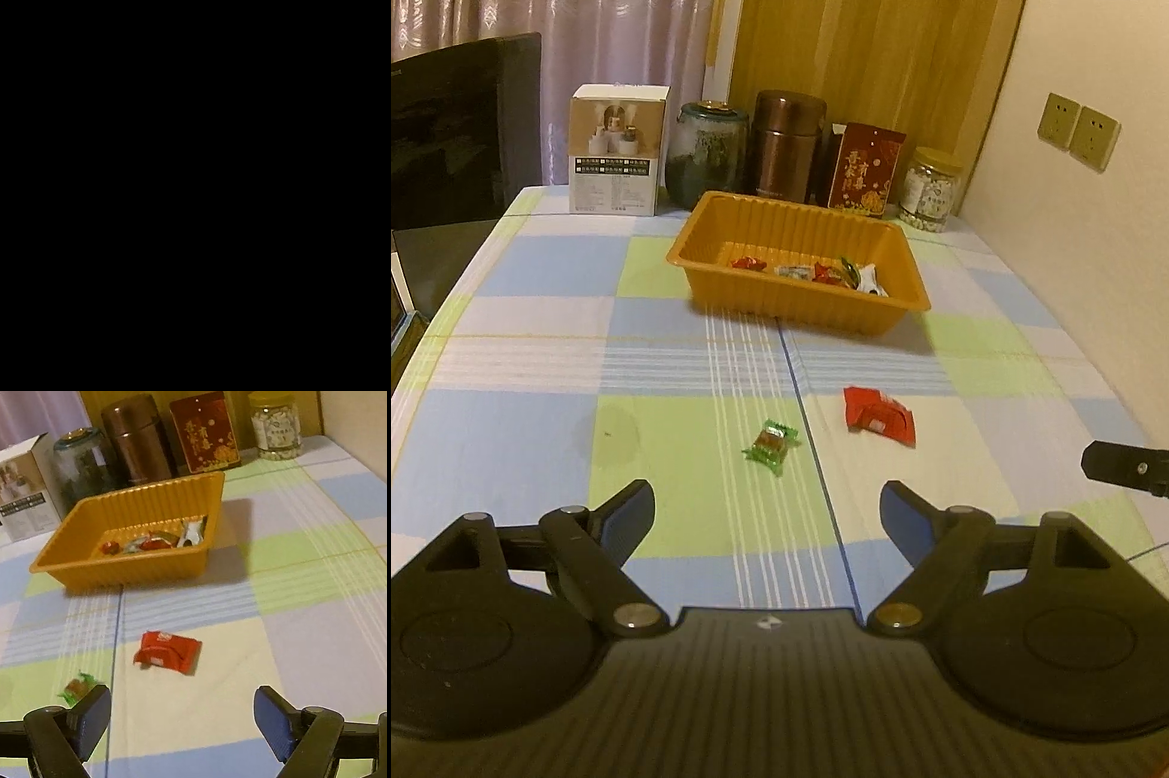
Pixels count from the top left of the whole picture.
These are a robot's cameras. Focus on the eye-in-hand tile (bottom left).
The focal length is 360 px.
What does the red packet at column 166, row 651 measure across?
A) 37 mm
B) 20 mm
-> A)
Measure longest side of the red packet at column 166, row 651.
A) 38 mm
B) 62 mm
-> B)
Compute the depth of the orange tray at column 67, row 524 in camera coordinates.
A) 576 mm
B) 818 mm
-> A)
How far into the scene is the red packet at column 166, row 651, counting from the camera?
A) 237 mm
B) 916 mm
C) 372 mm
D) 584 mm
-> C)
